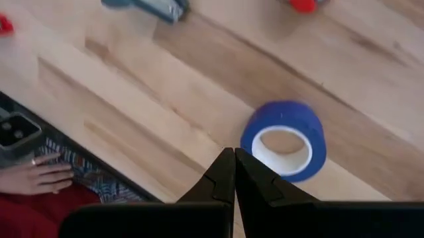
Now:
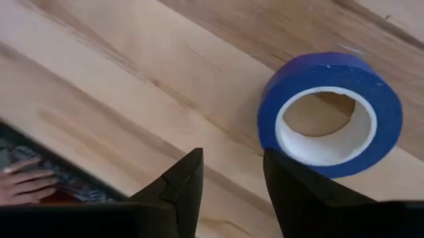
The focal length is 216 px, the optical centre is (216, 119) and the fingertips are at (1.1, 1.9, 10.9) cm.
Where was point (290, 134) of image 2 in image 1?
[264, 151]
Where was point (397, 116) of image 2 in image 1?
[323, 149]
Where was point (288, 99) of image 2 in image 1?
[259, 131]
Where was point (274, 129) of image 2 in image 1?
[251, 148]
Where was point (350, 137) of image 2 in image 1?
[299, 158]
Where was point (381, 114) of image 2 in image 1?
[314, 147]
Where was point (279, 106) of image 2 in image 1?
[255, 134]
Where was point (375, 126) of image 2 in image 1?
[311, 154]
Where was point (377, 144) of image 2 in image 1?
[314, 163]
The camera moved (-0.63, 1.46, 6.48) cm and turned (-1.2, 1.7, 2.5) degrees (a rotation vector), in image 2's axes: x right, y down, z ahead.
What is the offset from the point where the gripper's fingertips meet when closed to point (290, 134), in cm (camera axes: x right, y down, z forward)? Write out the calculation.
Same point in image 1: (264, 151)
Lens distortion: small
Without the rotation = (264, 151) rotated by (1.2, -1.7, -2.5) degrees = (258, 144)
Parallax in x = 258 - 290 = -32 px
Pixels from centre = 258 - 216 = 42 px
Depth = (focal length · move right - pixels from centre · move ahead) / parallax = (216 · (-0.63) - 42 · 6.48) / (-32) = (-136.08 - 272.16) / (-32) = -408.24 / (-32) = 12.8 cm
Right of the camera = (x - centre x) · depth / focal length = (290 - 216) · 12.8 / 216 = 4.4 cm
Down from the camera = (y - centre y) · depth / focal length = (134 - 119) · 12.8 / 216 = 0.9 cm
Offset = (right, down, depth) - fingertips = (4.4, 0.9, 12.8) - (1.1, 1.9, 10.9) = (3.3, -1.0, 1.9) cm
Between the fingers? no
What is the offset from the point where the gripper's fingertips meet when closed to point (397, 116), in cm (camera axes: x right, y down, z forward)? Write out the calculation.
Same point in image 1: (323, 149)
Lens distortion: small
Without the rotation = (323, 149) rotated by (1.2, -1.7, -2.5) degrees = (316, 140)
Parallax in x = 316 - 397 = -81 px
Pixels from centre = 316 - 216 = 100 px
Depth = (focal length · move right - pixels from centre · move ahead) / parallax = (216 · (-0.63) - 100 · 6.48) / (-81) = (-136.08 - 648) / (-81) = -784.08 / (-81) = 9.7 cm
Right of the camera = (x - centre x) · depth / focal length = (397 - 216) · 9.7 / 216 = 8.1 cm
Down from the camera = (y - centre y) · depth / focal length = (116 - 119) · 9.7 / 216 = -0.1 cm
Offset = (right, down, depth) - fingertips = (8.1, -0.1, 9.7) - (1.1, 1.9, 10.9) = (7.0, -2.0, -1.2) cm
Between the fingers? no
